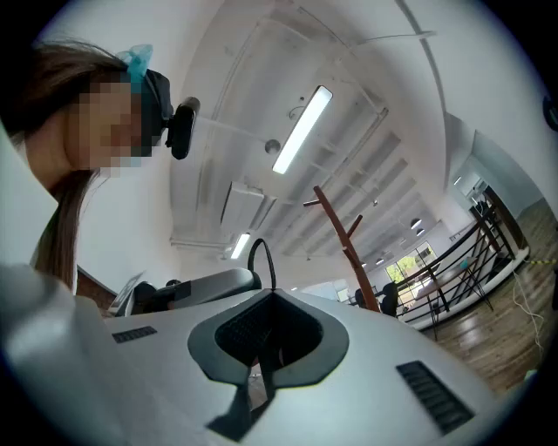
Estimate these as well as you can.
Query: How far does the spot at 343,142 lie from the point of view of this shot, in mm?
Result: Its depth is about 2029mm.
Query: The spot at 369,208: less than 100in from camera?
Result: No.
